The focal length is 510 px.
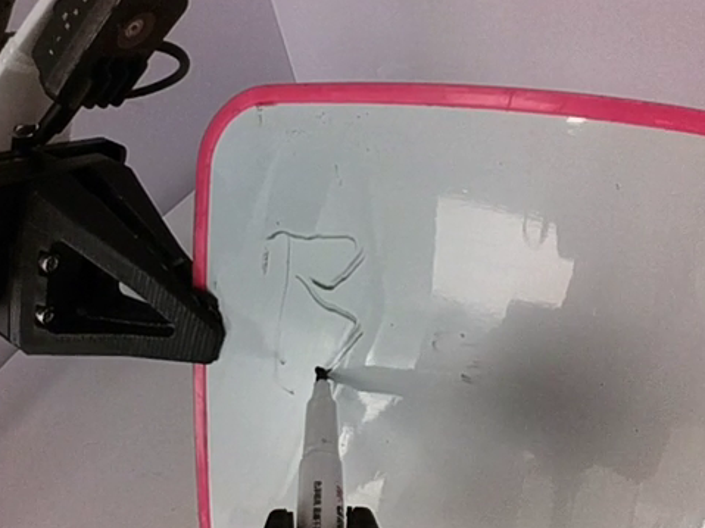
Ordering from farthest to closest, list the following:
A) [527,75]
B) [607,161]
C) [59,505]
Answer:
[527,75] → [59,505] → [607,161]

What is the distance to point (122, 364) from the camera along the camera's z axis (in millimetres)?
428

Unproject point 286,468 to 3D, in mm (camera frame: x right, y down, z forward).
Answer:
(-20, 64, 149)

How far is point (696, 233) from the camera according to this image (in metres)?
0.090

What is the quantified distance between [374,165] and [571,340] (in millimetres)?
62

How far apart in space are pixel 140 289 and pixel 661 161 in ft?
0.481

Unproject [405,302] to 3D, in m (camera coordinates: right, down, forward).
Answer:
(0.013, 0.009, 0.125)

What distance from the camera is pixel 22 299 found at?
0.148m

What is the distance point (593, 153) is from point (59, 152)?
0.177 meters

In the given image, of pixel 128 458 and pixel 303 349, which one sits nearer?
pixel 303 349

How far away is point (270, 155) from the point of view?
0.138m

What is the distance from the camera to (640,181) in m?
0.094

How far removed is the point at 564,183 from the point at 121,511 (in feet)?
1.206

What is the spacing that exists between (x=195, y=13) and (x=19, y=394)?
0.484 meters

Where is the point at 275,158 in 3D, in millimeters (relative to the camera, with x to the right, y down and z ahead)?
(-21, -29, 137)

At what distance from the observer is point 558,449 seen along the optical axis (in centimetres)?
11.0

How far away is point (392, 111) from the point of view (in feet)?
0.388

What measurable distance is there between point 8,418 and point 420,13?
620 mm

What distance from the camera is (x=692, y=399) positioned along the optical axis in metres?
0.094

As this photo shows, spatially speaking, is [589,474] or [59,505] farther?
[59,505]

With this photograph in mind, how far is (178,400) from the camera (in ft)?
1.273

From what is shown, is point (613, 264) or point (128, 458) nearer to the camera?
point (613, 264)

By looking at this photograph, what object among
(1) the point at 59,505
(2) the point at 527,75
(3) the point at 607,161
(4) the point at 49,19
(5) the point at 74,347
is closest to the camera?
(3) the point at 607,161
